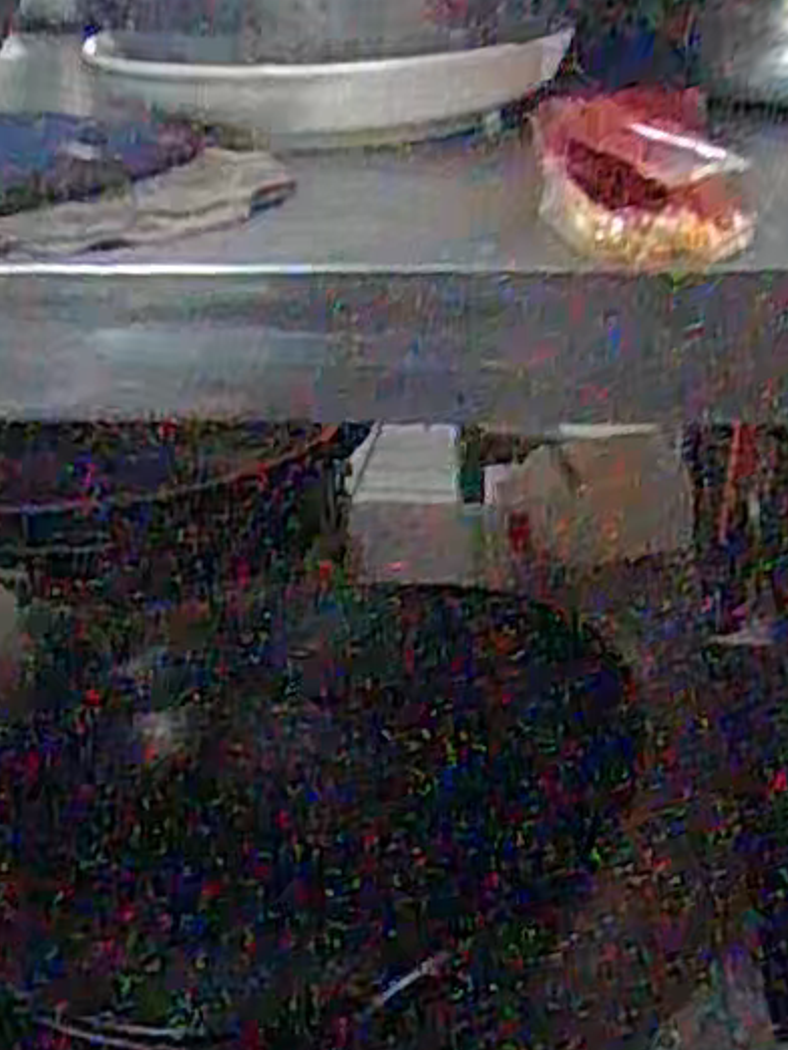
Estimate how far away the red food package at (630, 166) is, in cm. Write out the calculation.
Edge pixels: (539, 173), (748, 173)
Actual size ≈ 6.5 cm
Apparent size = 748 - 539 = 209 px
Focal length ≈ 1350 px
Depth = focal length · actual size / apparent size = 1350 · 6.5 / 209 = 42.0 cm
